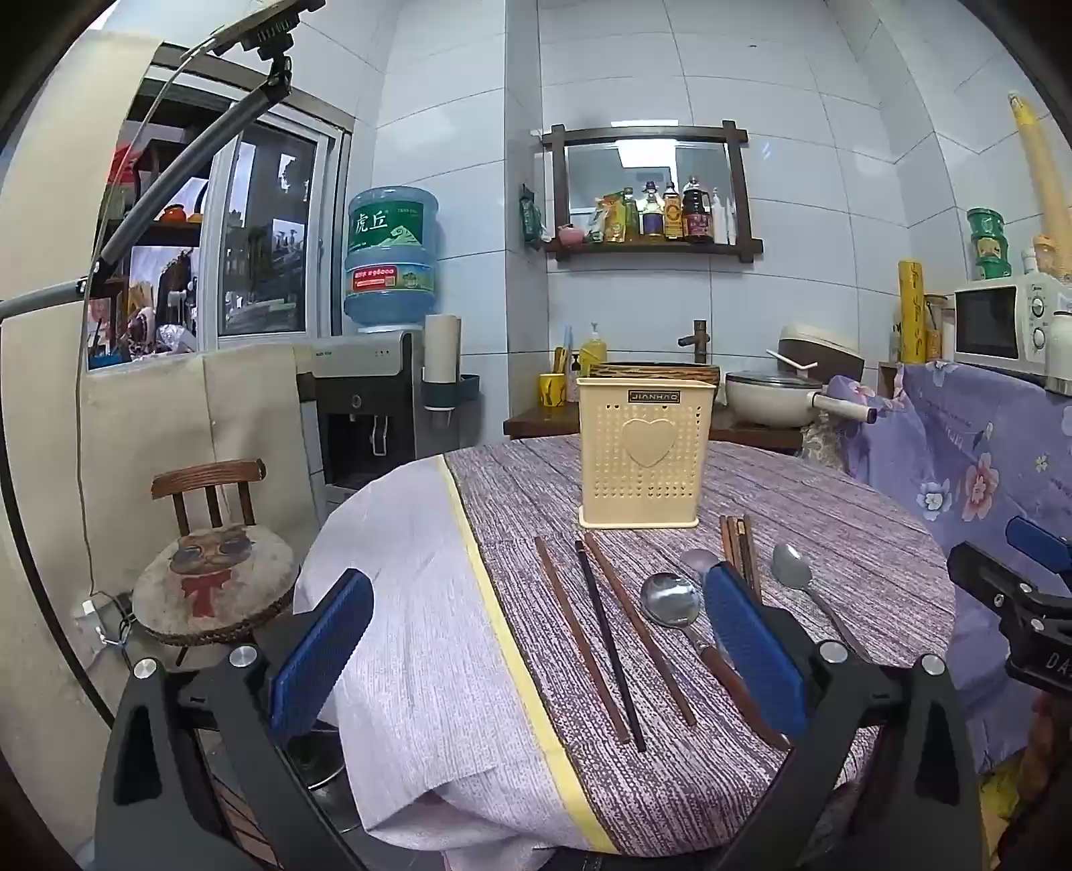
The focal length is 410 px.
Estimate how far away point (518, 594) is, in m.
0.311
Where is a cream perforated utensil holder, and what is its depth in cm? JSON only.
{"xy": [638, 453], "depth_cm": 40.4}
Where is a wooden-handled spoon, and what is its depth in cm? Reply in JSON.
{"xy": [671, 600], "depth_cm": 26.7}
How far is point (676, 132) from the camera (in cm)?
109.1
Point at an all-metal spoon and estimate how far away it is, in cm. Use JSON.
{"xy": [791, 570], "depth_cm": 29.4}
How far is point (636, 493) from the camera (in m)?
0.419
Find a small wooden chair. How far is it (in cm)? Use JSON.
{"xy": [215, 557], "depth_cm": 51.2}
